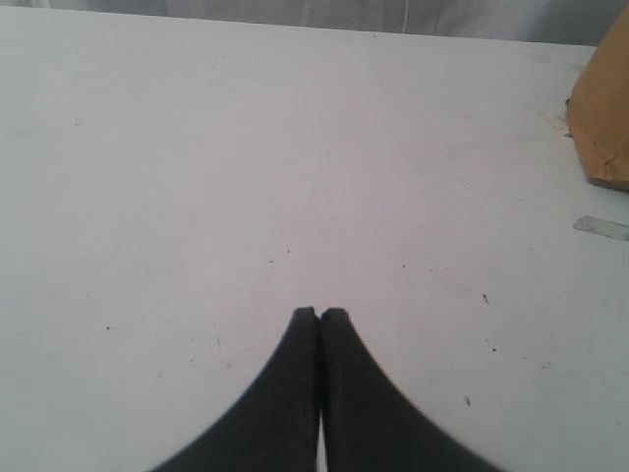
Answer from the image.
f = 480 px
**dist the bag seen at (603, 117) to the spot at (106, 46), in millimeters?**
551 millimeters

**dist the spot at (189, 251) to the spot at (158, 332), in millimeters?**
69 millimeters

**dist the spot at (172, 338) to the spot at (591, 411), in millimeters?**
229 millimeters

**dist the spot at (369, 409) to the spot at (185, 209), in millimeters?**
314 millimeters

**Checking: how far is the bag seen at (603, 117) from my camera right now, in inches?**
16.2 inches

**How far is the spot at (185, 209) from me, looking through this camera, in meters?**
0.368 meters

